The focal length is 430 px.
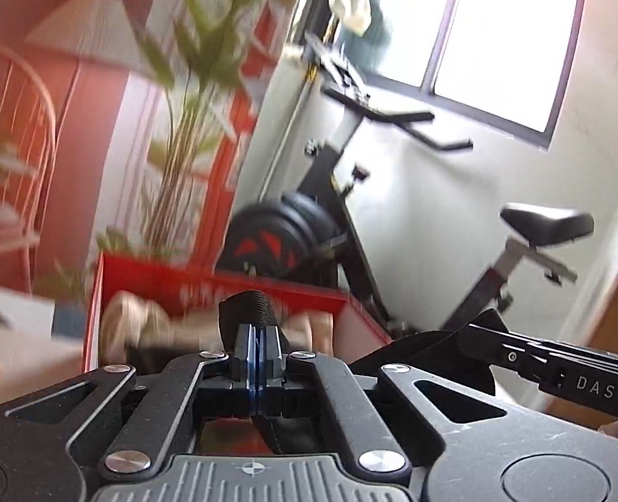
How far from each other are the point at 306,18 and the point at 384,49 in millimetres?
370

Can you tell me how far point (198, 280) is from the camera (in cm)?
46.3

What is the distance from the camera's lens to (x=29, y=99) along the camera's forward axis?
591mm

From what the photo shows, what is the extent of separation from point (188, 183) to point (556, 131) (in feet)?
3.526

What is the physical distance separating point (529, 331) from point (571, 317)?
5.67 inches

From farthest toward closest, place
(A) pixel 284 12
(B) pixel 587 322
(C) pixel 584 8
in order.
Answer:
(C) pixel 584 8, (A) pixel 284 12, (B) pixel 587 322

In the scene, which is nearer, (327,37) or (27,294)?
(27,294)

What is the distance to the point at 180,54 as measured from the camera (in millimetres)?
789

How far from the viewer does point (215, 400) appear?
0.095 meters

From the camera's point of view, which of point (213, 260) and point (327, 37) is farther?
point (327, 37)

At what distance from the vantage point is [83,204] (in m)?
0.778

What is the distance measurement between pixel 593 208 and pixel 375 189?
0.750 meters

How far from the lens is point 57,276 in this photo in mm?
796

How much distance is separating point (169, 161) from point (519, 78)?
47.71 inches

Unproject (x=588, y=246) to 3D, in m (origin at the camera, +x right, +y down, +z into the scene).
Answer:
(0.832, -0.003, 1.078)

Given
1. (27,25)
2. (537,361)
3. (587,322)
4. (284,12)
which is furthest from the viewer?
(284,12)

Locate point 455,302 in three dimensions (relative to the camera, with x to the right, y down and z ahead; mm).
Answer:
(470, 167, 1316)

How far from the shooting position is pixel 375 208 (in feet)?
4.877

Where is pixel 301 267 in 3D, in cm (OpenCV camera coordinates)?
(-2.1, 4.7, 126.1)

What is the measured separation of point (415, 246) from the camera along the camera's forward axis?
139.8 centimetres

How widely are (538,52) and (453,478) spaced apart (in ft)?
5.274

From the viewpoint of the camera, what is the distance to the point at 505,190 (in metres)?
1.218
